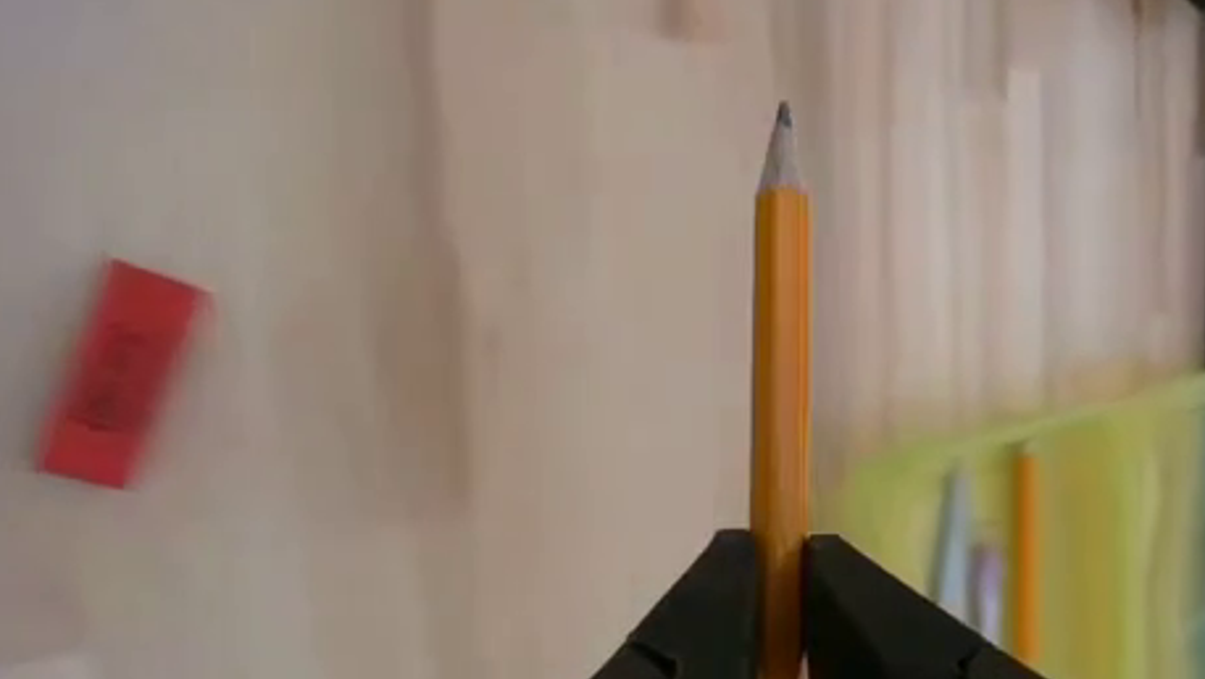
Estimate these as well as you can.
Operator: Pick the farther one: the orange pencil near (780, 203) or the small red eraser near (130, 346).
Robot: Farther: the small red eraser
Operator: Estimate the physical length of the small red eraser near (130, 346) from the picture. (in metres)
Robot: About 0.049 m.
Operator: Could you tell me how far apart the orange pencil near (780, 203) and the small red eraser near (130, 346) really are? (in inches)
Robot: Estimated: 6.4 in.
